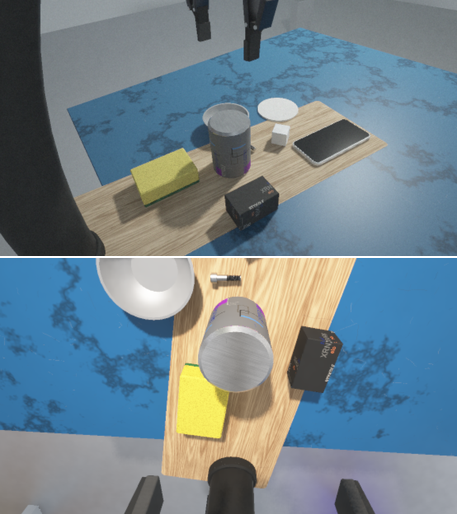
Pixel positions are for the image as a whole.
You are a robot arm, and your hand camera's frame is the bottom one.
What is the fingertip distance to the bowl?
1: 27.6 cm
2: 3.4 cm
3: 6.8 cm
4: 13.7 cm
1
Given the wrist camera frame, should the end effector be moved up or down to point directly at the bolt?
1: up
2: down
1
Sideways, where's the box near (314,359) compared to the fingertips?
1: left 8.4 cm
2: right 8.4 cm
2
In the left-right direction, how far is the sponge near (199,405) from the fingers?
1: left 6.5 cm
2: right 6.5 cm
1
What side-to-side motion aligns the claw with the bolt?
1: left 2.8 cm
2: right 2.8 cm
1
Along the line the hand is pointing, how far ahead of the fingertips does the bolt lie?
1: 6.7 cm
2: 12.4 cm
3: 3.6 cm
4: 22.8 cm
4
